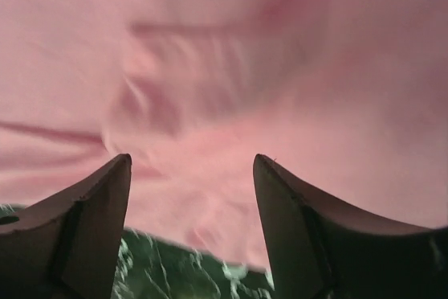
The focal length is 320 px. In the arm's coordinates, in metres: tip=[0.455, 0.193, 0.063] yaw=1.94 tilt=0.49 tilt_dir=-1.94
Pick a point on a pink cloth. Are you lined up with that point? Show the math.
Pink cloth: pixel (196, 48)
Going straight down, the gripper lands at: (222, 112)
Offset right in the image ≈ -0.016 m
Offset up in the image ≈ 0.037 m
Image right, in the arm's axes = (cos(yaw), sin(yaw)) = (cos(1.94), sin(1.94)) = (-0.361, 0.933)
Image up, in the arm's axes = (-sin(yaw), cos(yaw)) = (-0.933, -0.361)
Move = offset right × image right + offset up × image up = -0.016 × (-0.361, 0.933) + 0.037 × (-0.933, -0.361) = (-0.029, -0.028) m
Goal = tip + move = (0.455, 0.193) + (-0.029, -0.028) = (0.426, 0.165) m
Distance to move = √((-0.029)² + (-0.028)²) = 0.040 m
Lined up (within 0.02 m)? 0.040 ≥ 0.02, so no
